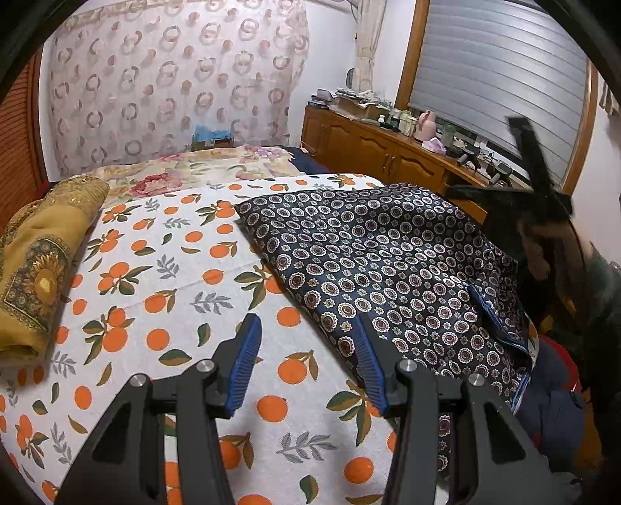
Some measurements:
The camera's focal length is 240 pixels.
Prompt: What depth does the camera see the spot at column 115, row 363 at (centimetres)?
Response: I'd say 13.2 centimetres.

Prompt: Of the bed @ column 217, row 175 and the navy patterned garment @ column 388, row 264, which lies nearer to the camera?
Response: The navy patterned garment is the nearer one.

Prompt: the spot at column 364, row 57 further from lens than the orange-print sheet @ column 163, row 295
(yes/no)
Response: yes

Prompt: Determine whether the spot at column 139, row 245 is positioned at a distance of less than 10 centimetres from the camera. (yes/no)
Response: no

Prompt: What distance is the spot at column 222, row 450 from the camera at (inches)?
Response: The depth is 4.4 inches.

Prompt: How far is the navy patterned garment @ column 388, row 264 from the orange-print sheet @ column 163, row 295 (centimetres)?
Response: Approximately 23.2 centimetres.

